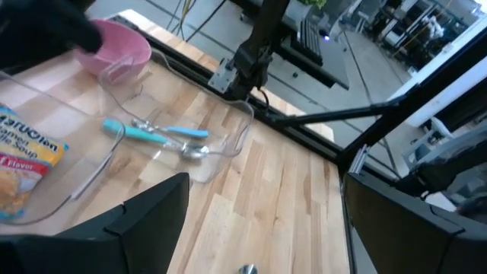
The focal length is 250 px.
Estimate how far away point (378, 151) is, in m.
2.907
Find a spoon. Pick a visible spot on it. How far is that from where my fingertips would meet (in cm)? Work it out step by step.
Where the fingertips would meet: at (268, 182), depth ≈ 11.0 cm
Spoon: at (195, 151), depth ≈ 50.0 cm
Ahead = object depth - fingertip depth = 50.0 - 11.0 = 39.0 cm
Right of the fingertips ≈ -11.2 cm
Down from the fingertips ≈ 0.6 cm
Distance = sqrt(ahead^2 + right^2 + down^2) = sqrt(39.0^2 + (-11.2)^2 + 0.6^2) = 40.6 cm
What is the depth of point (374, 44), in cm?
510.1
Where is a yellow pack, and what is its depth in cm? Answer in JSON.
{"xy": [31, 152], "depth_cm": 30.8}
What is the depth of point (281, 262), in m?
0.436
